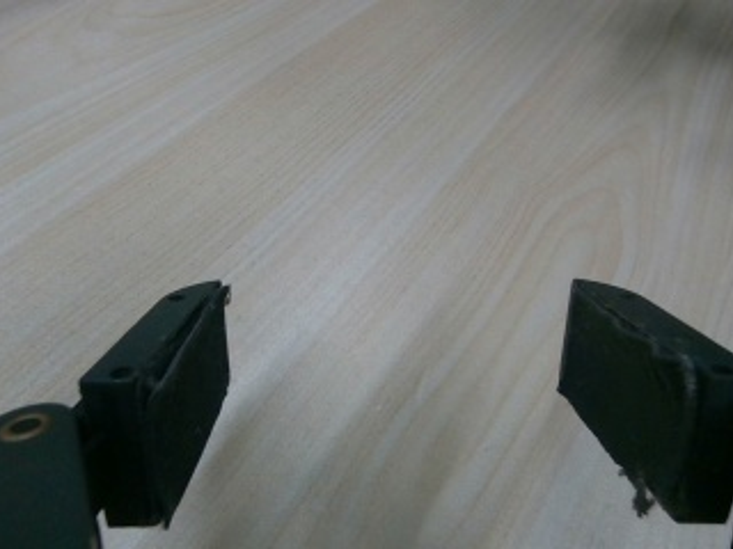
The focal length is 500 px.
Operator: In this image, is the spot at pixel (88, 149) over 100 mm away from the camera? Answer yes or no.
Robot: Yes
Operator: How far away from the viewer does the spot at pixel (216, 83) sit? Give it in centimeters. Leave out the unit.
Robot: 18.2
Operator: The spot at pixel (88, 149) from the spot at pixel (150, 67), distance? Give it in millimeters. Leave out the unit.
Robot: 46
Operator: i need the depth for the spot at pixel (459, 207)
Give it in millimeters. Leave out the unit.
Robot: 165
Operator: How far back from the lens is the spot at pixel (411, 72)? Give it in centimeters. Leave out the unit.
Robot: 20.3
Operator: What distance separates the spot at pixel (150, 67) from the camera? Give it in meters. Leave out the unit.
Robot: 0.182
